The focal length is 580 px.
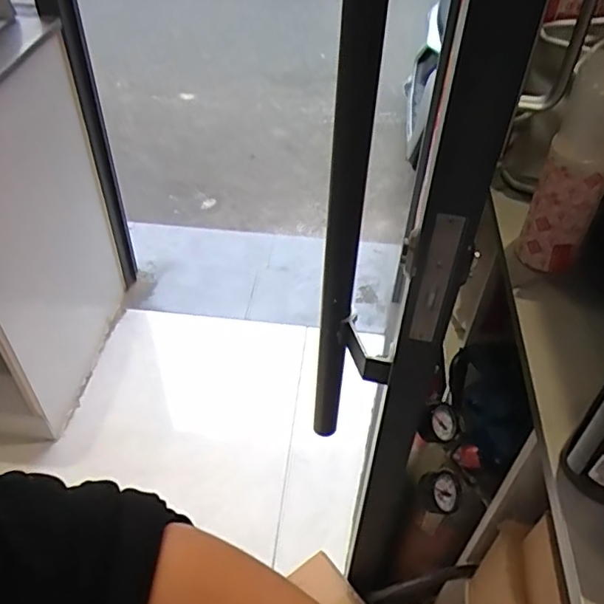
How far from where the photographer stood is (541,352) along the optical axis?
0.589m

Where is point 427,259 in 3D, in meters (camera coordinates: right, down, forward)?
(0.113, -0.038, 0.522)

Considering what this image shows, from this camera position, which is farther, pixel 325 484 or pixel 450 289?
pixel 325 484

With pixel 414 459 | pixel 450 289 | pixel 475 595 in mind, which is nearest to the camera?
pixel 450 289

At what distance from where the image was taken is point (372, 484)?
0.817m

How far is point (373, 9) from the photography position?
46.3 cm

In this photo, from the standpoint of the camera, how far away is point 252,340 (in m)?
1.731

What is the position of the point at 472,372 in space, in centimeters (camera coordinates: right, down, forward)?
(24.8, 10.2, 84.0)

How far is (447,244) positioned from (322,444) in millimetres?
991

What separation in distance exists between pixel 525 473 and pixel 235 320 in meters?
1.248

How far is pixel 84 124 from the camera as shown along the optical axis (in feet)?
4.035

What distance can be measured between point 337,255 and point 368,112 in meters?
0.178

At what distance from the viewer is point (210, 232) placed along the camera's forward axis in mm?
2403

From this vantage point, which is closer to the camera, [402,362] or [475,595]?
[402,362]

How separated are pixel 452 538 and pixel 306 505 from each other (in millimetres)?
562

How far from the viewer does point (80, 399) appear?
63.59 inches

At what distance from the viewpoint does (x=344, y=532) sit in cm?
135.9

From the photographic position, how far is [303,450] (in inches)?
56.28

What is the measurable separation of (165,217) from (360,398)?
5.645ft

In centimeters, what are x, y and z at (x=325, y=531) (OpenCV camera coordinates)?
(5.6, 53.9, 136.4)

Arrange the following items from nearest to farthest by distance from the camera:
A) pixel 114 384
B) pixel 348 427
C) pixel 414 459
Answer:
1. pixel 414 459
2. pixel 348 427
3. pixel 114 384

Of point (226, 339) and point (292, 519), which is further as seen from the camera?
point (226, 339)

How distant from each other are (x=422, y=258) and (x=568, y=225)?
202 millimetres
